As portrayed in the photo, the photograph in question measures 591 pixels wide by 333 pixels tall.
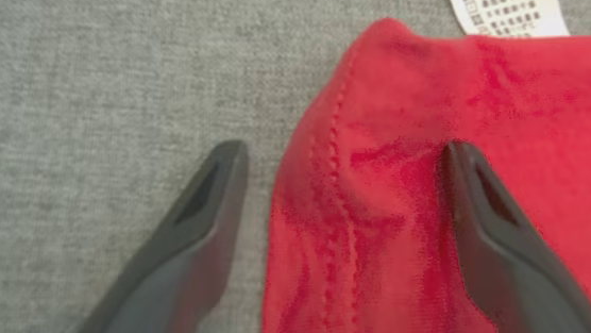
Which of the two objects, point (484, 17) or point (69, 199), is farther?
point (484, 17)

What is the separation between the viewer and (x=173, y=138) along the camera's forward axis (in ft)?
0.323

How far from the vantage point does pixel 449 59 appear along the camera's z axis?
0.356 ft

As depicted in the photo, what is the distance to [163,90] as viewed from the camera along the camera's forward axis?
10.1cm

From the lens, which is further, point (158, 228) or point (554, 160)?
point (554, 160)

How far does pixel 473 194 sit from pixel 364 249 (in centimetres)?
2.2

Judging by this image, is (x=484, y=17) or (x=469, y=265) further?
(x=484, y=17)

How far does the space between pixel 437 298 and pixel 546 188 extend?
34mm

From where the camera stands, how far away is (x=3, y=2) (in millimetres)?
103

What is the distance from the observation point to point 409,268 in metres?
0.097

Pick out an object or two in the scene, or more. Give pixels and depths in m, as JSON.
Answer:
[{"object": "hem", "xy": [342, 264], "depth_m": 0.095}]

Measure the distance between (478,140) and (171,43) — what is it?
2.64 inches

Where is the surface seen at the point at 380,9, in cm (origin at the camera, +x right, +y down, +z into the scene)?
(1.9, -3.5, 11.3)

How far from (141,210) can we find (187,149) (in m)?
0.014

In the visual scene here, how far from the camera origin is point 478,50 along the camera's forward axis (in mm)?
110

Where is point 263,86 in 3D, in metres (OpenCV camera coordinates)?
(-0.006, -0.016, 0.104)

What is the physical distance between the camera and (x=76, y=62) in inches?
3.96

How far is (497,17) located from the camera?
4.58 inches
